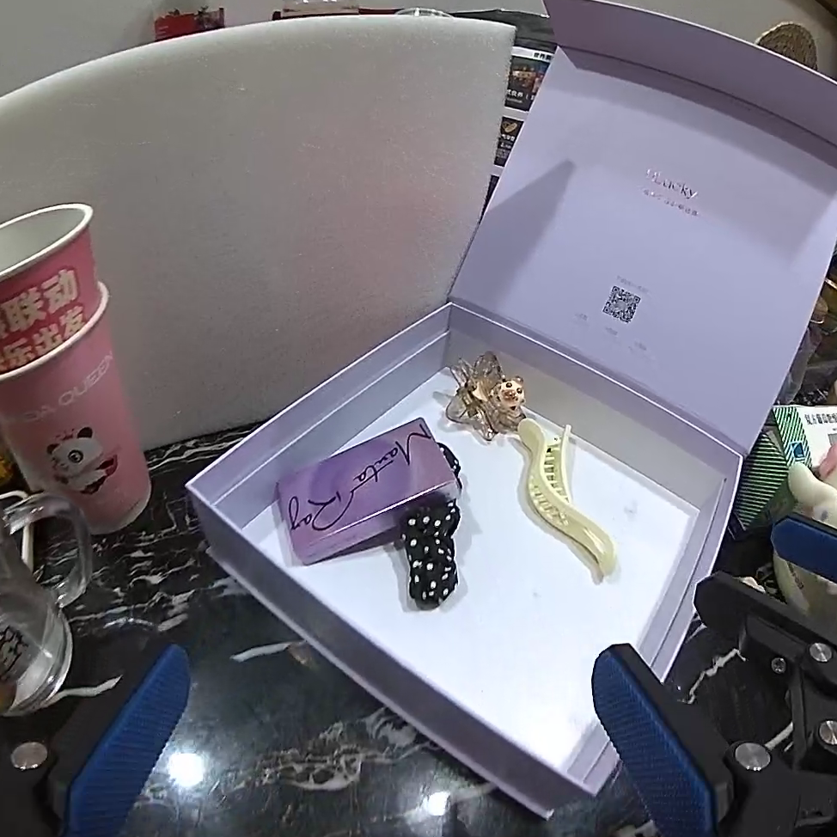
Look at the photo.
**Question:** Next: overall length of the small purple carton @ (357, 494). Tell me briefly.
**Answer:** Maybe 0.090 m.

**Question:** Work out how far the small purple carton @ (357, 494) is from the camera's viewpoint. Tell me briefly.
**Answer:** Looks like 0.271 m.

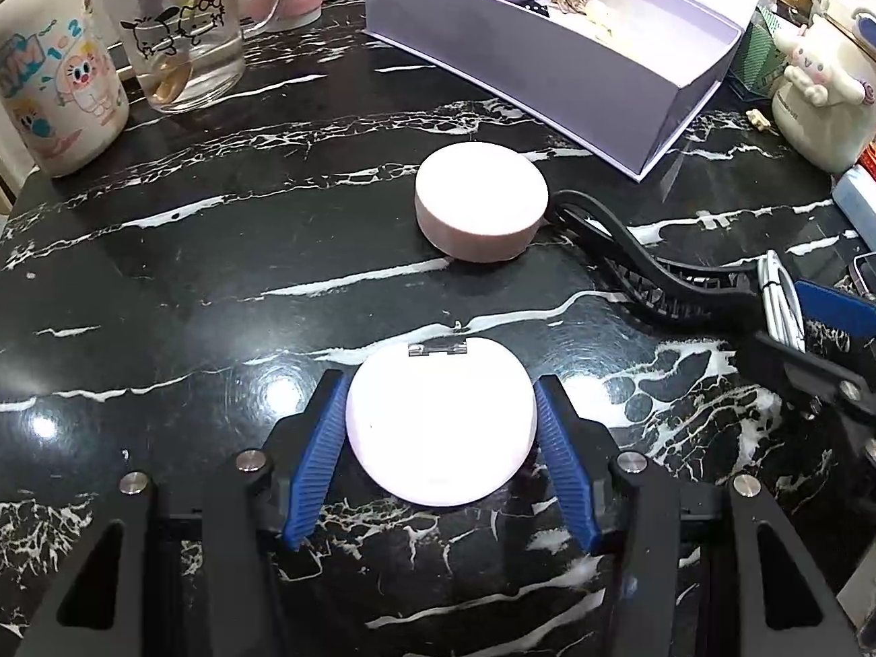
**Question:** Work out how far the round pink compact @ (481, 196) is from the camera's viewpoint. Tell me briefly.
**Answer:** Looks like 0.147 m.

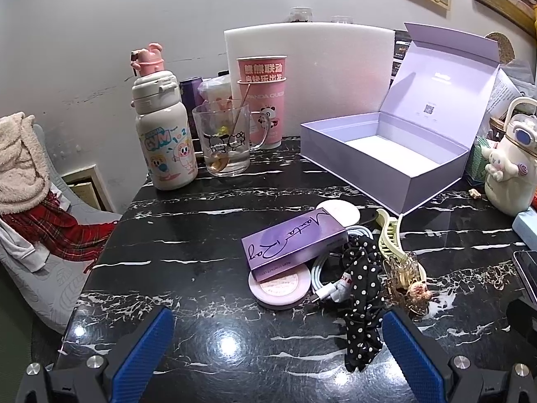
**Question:** Work out how far the pink round compact @ (284, 289) is from the camera's viewpoint. Tell me briefly.
**Answer:** Looks like 0.212 m.

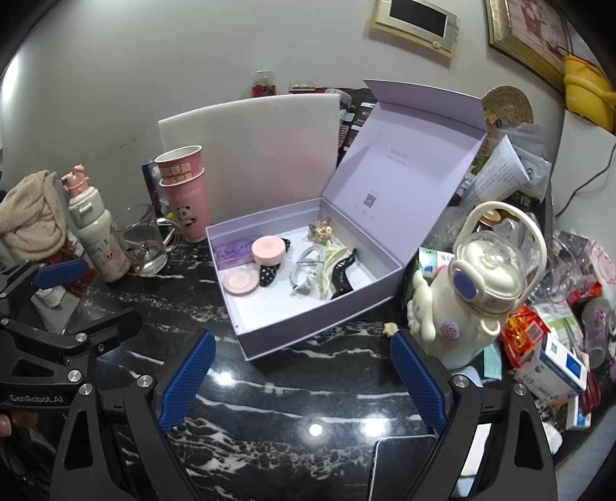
**Question:** Work out how far the pink compact @ (268, 251) is from the camera's viewpoint. Tell me briefly.
**Answer:** Looks like 0.345 m.

